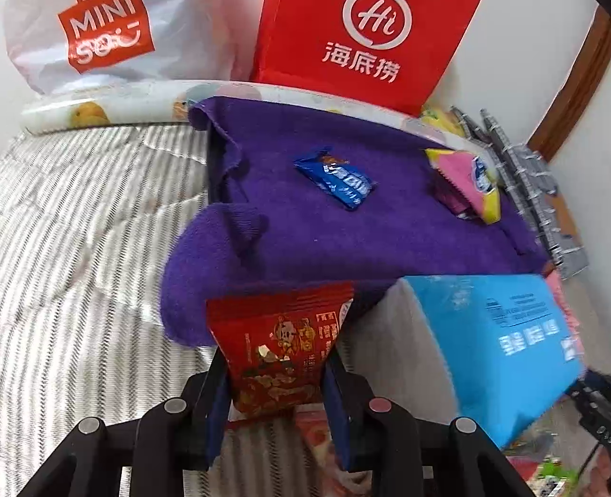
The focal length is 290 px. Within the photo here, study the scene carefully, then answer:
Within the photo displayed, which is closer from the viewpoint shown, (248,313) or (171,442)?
(171,442)

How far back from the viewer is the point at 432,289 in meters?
0.116

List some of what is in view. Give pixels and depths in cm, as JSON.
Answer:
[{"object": "red foil snack packet", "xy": [281, 350], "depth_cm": 9.1}]

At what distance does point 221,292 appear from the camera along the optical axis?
11.1cm

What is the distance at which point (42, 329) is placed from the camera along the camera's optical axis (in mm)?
101

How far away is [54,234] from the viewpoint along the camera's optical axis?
13.8cm

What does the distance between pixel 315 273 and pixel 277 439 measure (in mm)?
94

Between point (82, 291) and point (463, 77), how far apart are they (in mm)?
621

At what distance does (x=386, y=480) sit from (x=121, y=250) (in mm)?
170

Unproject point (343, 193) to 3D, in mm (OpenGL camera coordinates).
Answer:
(29, 42, -219)

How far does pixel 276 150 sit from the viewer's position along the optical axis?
0.247 m

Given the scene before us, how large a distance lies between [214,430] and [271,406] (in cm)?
3.4

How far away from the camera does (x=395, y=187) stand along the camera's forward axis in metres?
0.266

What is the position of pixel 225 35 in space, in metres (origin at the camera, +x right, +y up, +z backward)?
(-0.080, 0.239, -0.252)

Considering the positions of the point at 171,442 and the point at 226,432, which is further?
the point at 226,432

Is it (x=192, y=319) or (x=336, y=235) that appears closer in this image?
(x=192, y=319)

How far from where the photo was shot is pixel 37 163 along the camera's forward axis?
0.171 meters

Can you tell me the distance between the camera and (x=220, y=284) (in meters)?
0.111
